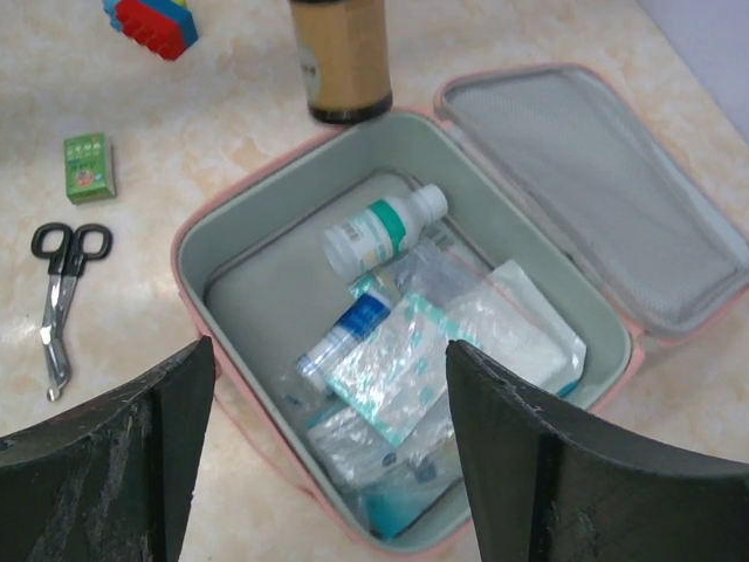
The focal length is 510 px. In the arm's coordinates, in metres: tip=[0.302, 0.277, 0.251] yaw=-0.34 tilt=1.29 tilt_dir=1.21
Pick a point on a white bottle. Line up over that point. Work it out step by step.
White bottle: at (369, 239)
Spot straight below the gripper: (311, 441)
Offset right in the image ≈ 0.038 m
Offset up in the image ≈ 0.140 m
Image right, in the arm's axes = (cos(yaw), sin(yaw)) = (cos(-0.34), sin(-0.34)) = (0.943, -0.333)
Image up, in the arm's axes = (-sin(yaw), cos(yaw)) = (0.333, 0.943)
Move = offset right × image right + offset up × image up = 0.038 × (0.943, -0.333) + 0.140 × (0.333, 0.943) = (0.082, 0.119) m
Goal = tip + move = (0.302, 0.277) + (0.082, 0.119) = (0.384, 0.396) m
Distance to move = √(0.082² + 0.119²) = 0.145 m
Lined up already (within 0.02 m)? 0.145 ≥ 0.02, so no
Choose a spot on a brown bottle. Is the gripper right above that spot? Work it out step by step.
Brown bottle: at (341, 32)
Spot straight below the gripper: (311, 441)
Offset right in the image ≈ 0.004 m
Offset up in the image ≈ 0.148 m
Image right, in the arm's axes = (cos(yaw), sin(yaw)) = (cos(-0.34), sin(-0.34)) = (0.943, -0.333)
Image up, in the arm's axes = (-sin(yaw), cos(yaw)) = (0.333, 0.943)
Move = offset right × image right + offset up × image up = 0.004 × (0.943, -0.333) + 0.148 × (0.333, 0.943) = (0.053, 0.138) m
Goal = tip + move = (0.302, 0.277) + (0.053, 0.138) = (0.355, 0.415) m
Distance to move = √(0.053² + 0.138²) = 0.148 m
Lined up (within 0.02 m)? 0.148 ≥ 0.02, so no
